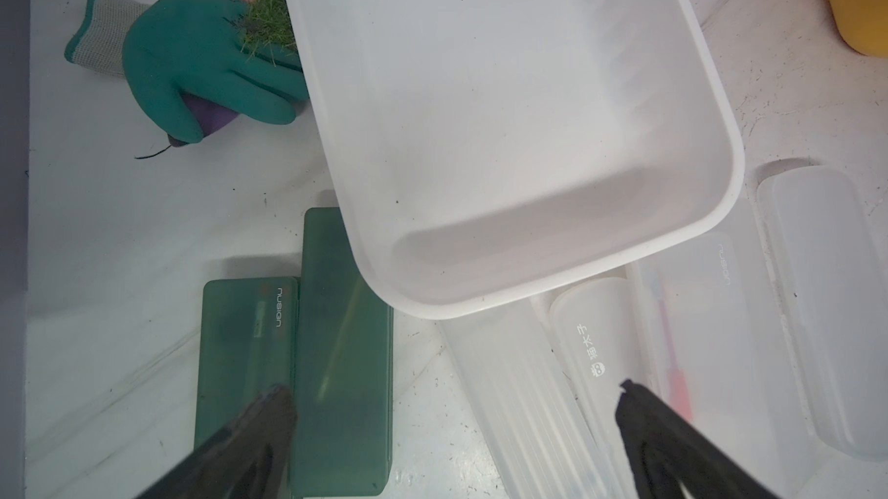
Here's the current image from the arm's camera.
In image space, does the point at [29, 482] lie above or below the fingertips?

below

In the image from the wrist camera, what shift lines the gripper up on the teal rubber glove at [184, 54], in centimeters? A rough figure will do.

left: 24, up: 8

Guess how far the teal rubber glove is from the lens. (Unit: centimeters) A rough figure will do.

28

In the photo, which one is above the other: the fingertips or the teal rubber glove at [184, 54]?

the teal rubber glove at [184, 54]

